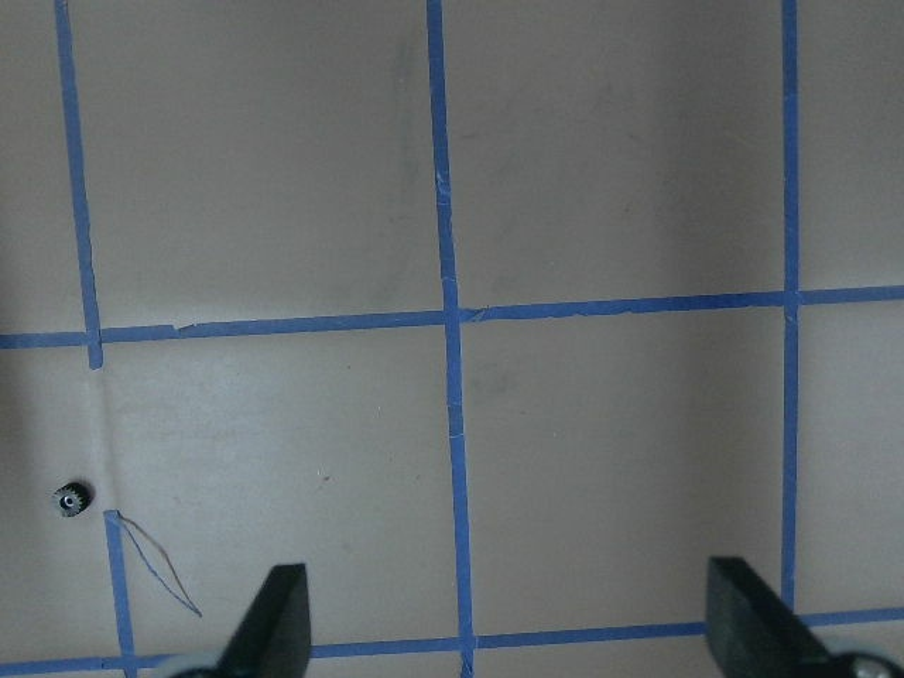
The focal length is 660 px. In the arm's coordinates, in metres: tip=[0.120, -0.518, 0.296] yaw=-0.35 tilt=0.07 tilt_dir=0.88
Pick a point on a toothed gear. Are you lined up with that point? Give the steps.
Toothed gear: at (74, 497)
Going straight down, the gripper lands at: (463, 402)
Offset right in the image ≈ -0.270 m
Offset up in the image ≈ -0.058 m
Image right, in the arm's axes = (cos(yaw), sin(yaw)) = (cos(-0.35), sin(-0.35)) = (0.939, -0.343)
Image up, in the arm's axes = (-sin(yaw), cos(yaw)) = (0.343, 0.939)
Move = offset right × image right + offset up × image up = -0.270 × (0.939, -0.343) + (-0.058) × (0.343, 0.939) = (-0.273, 0.038) m
Goal = tip + move = (0.120, -0.518) + (-0.273, 0.038) = (-0.153, -0.480) m
Length of the move = √((-0.273)² + 0.038²) = 0.276 m
Lined up (within 0.02 m)? 0.276 ≥ 0.02, so no
